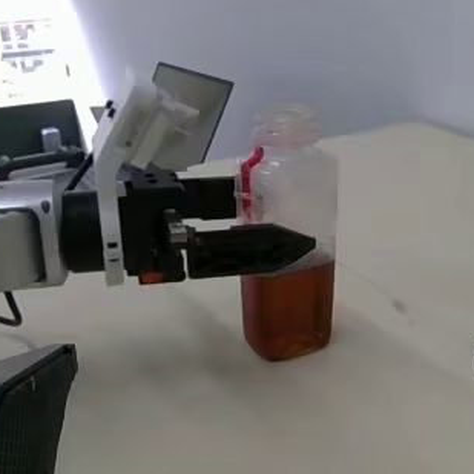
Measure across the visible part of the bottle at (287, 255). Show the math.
True span ≈ 15.2 cm
Opposite edges: (287, 106), (287, 359)
Apparent span = 359 − 106 = 253 px
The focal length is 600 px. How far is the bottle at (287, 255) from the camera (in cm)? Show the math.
Distance = focal length × true span / apparent span = 600 × 15.2 / 253 = 36.0 cm
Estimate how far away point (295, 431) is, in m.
0.32
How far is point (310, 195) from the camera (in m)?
0.34
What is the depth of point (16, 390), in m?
0.08
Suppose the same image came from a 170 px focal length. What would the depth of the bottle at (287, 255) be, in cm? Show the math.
Distance = focal length × true span / apparent span = 170 × 15.2 / 253 = 10.2 cm
